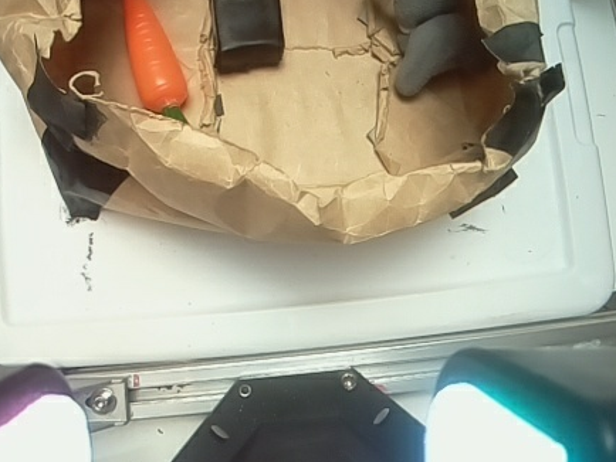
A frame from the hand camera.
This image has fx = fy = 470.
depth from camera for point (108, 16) around 279 millimeters
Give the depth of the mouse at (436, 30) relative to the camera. around 274 millimeters
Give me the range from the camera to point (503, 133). around 203 millimeters
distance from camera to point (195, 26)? around 288 millimeters
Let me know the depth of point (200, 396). around 290 millimeters
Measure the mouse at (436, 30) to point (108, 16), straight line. around 200 millimeters
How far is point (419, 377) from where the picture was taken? around 303 millimeters
